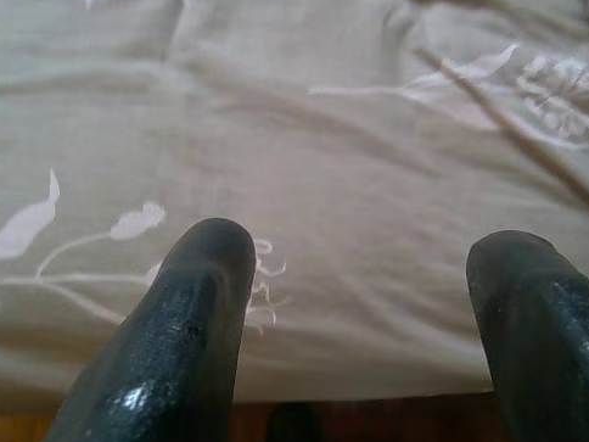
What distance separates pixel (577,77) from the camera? 0.300 m.
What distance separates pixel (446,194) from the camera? 0.281 m.
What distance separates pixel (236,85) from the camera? 0.300 m.
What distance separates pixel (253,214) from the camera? 0.276 m.
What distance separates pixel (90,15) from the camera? 0.313 m.
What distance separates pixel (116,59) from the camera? 0.304 m.
